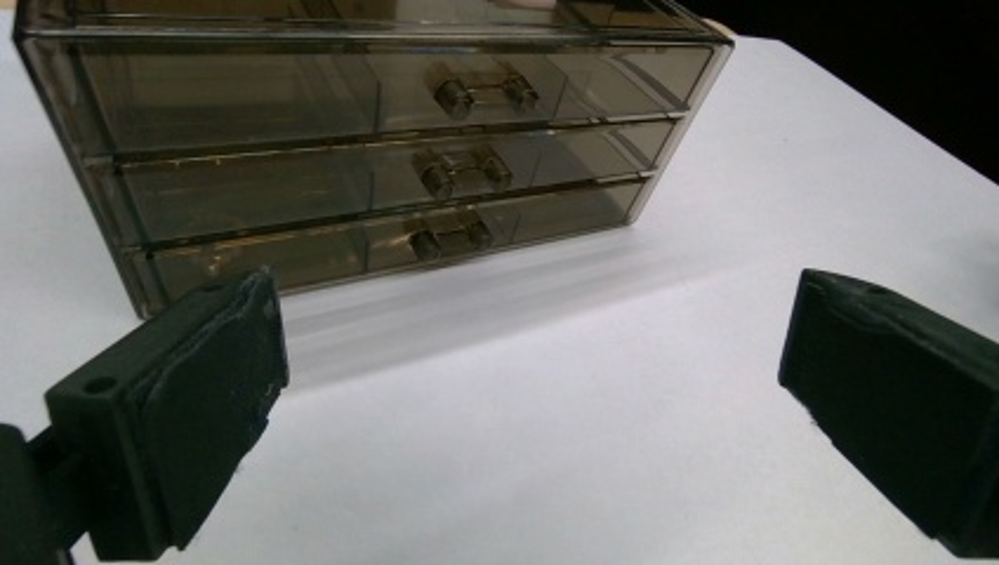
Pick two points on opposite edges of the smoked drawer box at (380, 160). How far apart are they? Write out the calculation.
Real size ≈ 23.0 cm
Edges: (69, 160), (667, 160)
Size in the image = 667 - 69 = 598 px
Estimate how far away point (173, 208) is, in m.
0.15
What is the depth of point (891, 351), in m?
0.07
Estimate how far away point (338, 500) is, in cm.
15.6
